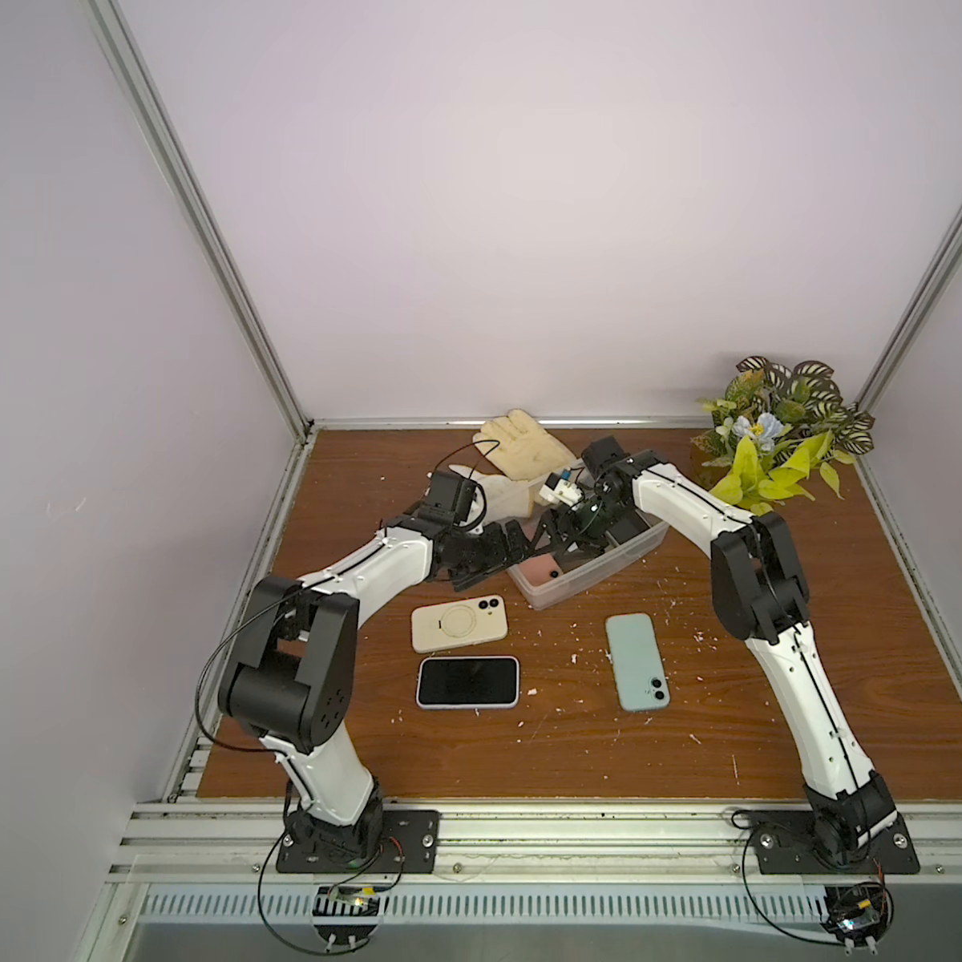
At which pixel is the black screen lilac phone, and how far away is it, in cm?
(444, 683), 89.1 cm
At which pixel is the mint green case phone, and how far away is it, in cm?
(639, 660), 90.4 cm
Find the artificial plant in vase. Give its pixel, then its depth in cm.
(775, 430), 84.3 cm
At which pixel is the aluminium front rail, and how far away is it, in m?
(481, 843), 0.764 m
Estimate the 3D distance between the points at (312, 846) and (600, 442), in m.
0.68
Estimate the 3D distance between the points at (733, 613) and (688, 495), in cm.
15.7
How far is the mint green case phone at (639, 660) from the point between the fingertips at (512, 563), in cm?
25.0
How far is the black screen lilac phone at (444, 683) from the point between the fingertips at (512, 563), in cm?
21.1
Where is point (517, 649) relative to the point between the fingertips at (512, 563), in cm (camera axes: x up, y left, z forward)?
-13.4, -0.9, -2.3
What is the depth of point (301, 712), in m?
0.48
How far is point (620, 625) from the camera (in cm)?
94.5
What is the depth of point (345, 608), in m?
0.49
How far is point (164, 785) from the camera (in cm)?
85.2
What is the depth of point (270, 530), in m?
1.13
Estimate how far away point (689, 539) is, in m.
0.74
